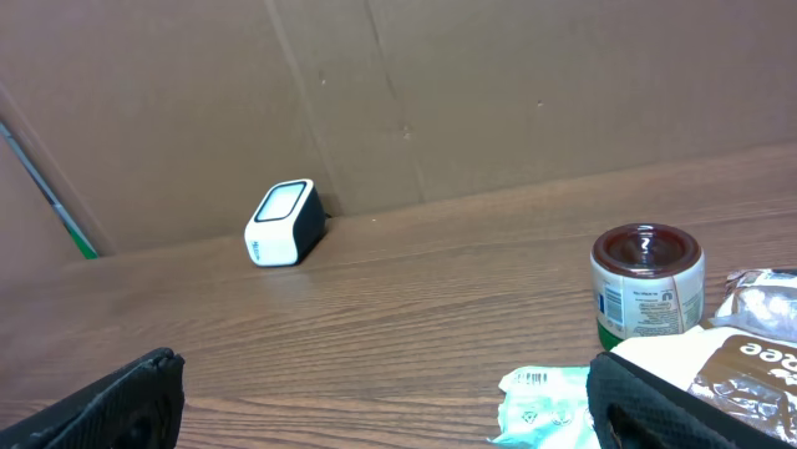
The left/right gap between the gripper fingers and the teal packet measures 0.088 m to the right.
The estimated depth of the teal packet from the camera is 0.240 m.
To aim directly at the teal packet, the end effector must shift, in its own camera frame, down.
